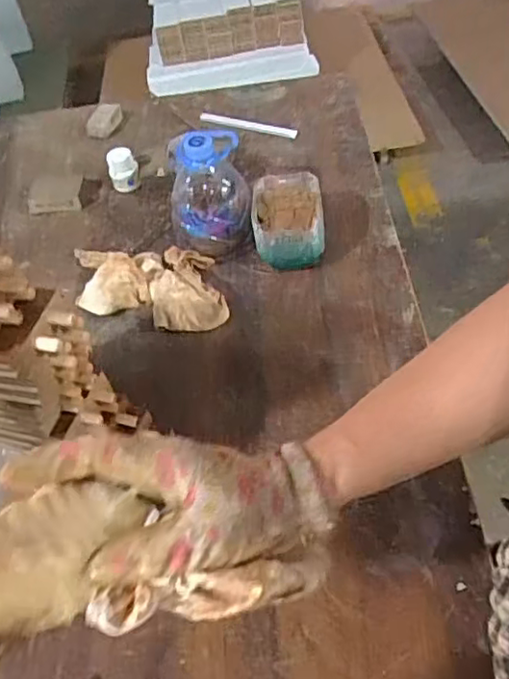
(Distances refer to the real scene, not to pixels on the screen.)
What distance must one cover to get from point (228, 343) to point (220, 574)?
35.4cm

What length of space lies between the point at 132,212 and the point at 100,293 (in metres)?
0.167

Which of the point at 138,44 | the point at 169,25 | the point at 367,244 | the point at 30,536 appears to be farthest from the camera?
the point at 138,44

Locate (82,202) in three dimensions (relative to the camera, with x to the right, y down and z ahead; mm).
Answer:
(-226, -181, 835)

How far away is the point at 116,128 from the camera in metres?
0.922

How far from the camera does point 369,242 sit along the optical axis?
0.718 meters

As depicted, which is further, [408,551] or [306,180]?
[306,180]

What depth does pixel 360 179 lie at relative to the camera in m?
0.784

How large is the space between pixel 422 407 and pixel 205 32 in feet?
5.481

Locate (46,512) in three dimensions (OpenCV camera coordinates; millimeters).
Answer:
(-101, 83, 320)

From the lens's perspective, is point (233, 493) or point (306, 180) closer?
point (233, 493)

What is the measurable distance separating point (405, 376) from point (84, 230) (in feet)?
1.803

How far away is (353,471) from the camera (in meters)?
0.356

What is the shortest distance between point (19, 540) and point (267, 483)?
0.122 m

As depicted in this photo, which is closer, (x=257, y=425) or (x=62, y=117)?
(x=257, y=425)

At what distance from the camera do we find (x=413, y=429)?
37.0 cm

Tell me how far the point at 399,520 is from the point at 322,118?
580mm

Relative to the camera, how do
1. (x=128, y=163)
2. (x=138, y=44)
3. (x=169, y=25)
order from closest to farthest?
(x=128, y=163)
(x=169, y=25)
(x=138, y=44)

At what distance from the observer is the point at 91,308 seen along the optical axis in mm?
706

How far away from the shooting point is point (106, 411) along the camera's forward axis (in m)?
0.511

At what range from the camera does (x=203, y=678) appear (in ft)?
1.554

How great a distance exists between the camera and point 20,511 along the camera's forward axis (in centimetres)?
31.5

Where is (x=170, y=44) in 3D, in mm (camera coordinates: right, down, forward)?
(-243, -854, 1799)
